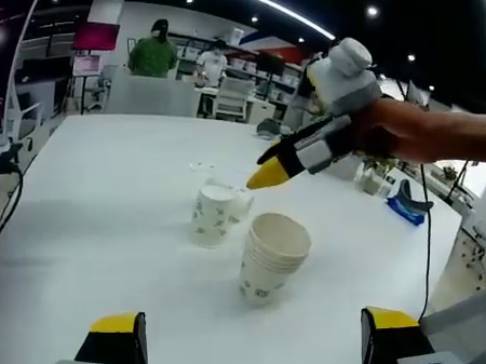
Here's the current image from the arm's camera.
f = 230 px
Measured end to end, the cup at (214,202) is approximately 10.0 centimetres.
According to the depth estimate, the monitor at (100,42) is 160.3 centimetres from the camera.
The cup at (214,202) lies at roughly 32.6 centimetres from the camera.
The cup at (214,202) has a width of 5.4 centimetres.
